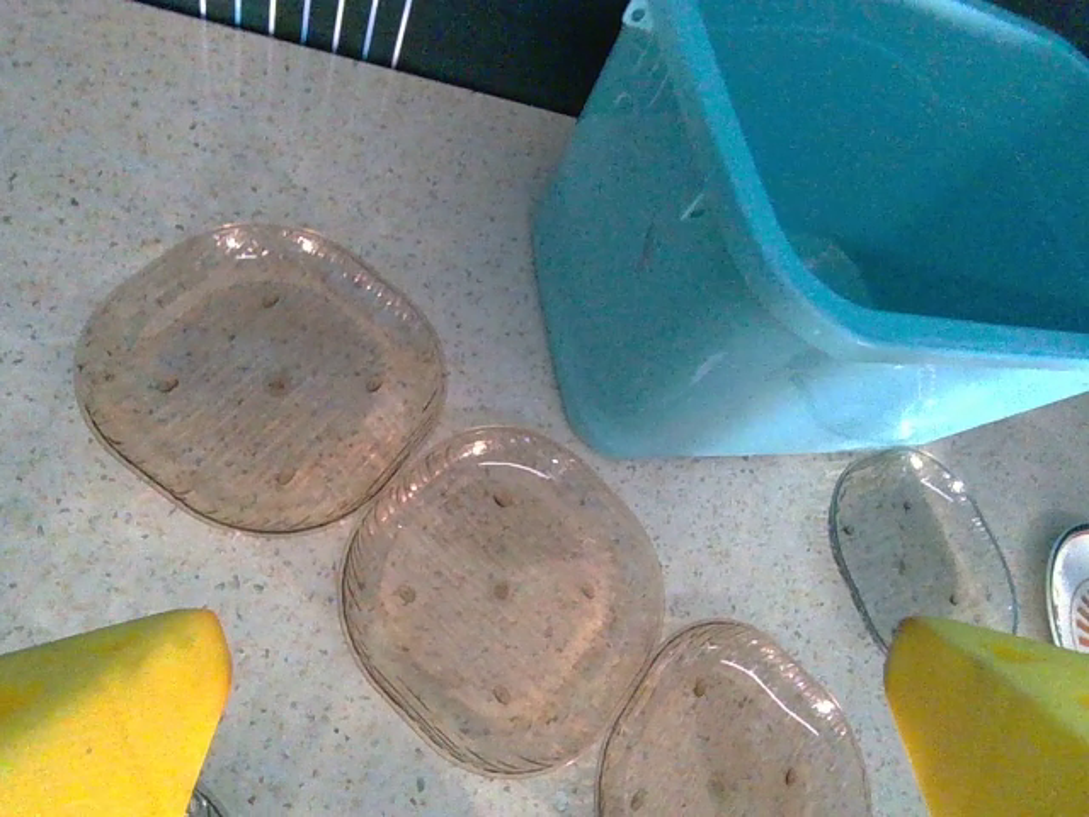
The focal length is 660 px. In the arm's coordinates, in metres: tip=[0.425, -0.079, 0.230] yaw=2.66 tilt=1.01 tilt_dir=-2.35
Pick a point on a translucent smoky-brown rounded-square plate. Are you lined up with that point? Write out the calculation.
Translucent smoky-brown rounded-square plate: at (501, 579)
Going straight down, the gripper lands at: (334, 707)
Offset right in the picture: about 0.070 m
Offset up in the picture: about 0.059 m
Picture right, in the arm's axes = (cos(yaw), sin(yaw)) = (cos(2.66), sin(2.66)) = (-0.886, 0.463)
Picture up, in the arm's axes = (-sin(yaw), cos(yaw)) = (-0.463, -0.886)
Move = offset right * picture right + offset up * picture up = 0.070 * (-0.886, 0.463) + 0.059 * (-0.463, -0.886) = (-0.089, -0.020) m
Goal = tip + move = (0.425, -0.079) + (-0.089, -0.020) = (0.336, -0.099) m
Length of the move = sqrt((-0.089)^2 + (-0.020)^2) = 0.091 m
Lined up (within 0.02 m)? 0.091 >= 0.02, so no
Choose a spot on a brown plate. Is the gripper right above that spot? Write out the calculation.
Brown plate: at (727, 731)
Going straight down, the gripper lands at: (334, 707)
Offset right in the picture: about 0.195 m
Offset up in the picture: about -0.005 m
Picture right, in the arm's axes = (cos(yaw), sin(yaw)) = (cos(2.66), sin(2.66)) = (-0.886, 0.463)
Picture up, in the arm's axes = (-sin(yaw), cos(yaw)) = (-0.463, -0.886)
Move = offset right * picture right + offset up * picture up = 0.195 * (-0.886, 0.463) + (-0.005) * (-0.463, -0.886) = (-0.170, 0.095) m
Goal = tip + move = (0.425, -0.079) + (-0.170, 0.095) = (0.255, 0.016) m
Length of the move = sqrt((-0.170)^2 + 0.095^2) = 0.195 m
Lined up (within 0.02 m)? 0.195 >= 0.02, so no
